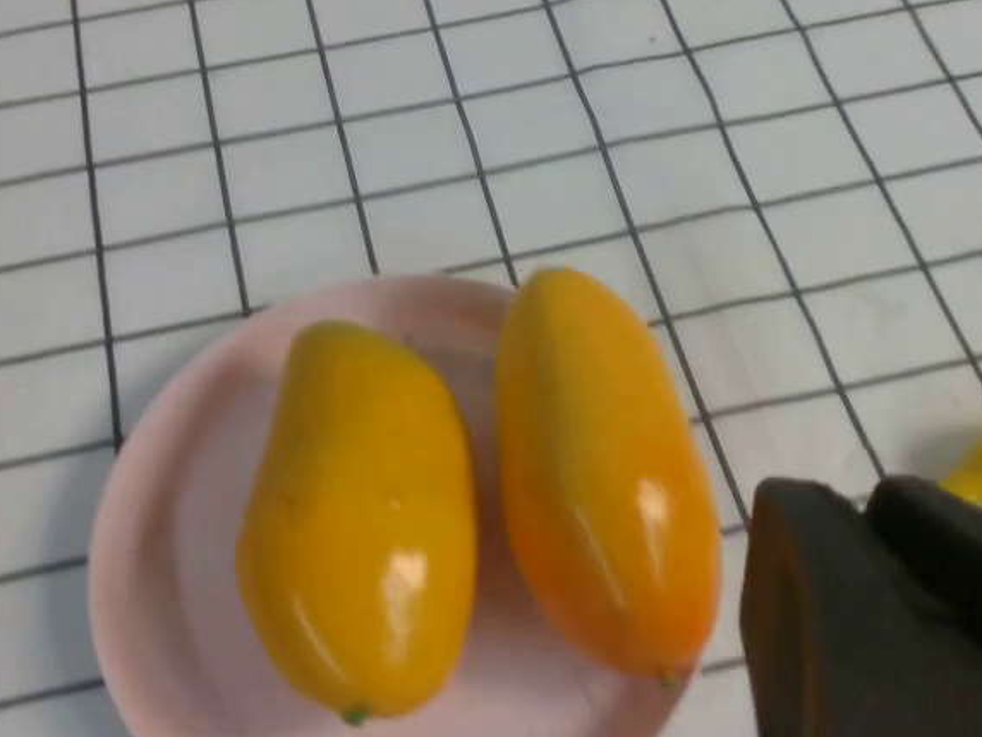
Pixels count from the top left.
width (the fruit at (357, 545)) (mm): 62
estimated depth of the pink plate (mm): 311
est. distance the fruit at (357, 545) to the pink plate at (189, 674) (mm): 94
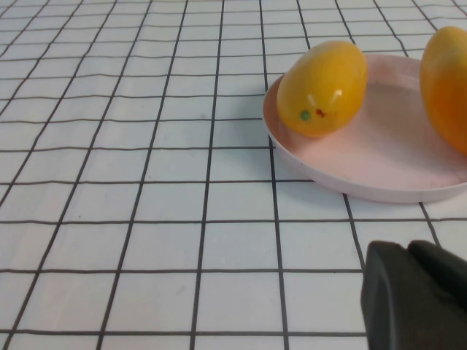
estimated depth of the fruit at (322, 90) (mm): 299
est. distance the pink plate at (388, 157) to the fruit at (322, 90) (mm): 76
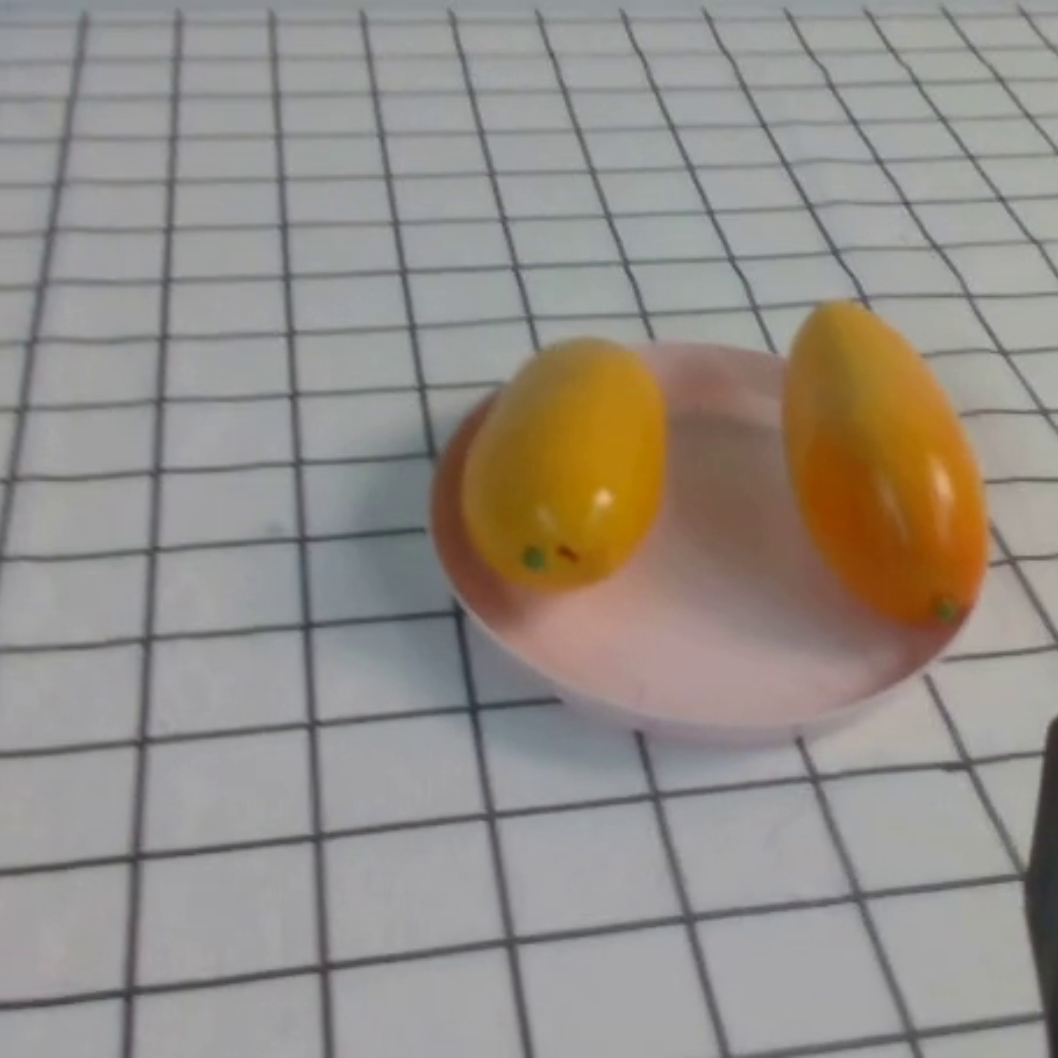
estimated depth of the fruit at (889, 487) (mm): 428
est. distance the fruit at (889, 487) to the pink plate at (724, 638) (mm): 71
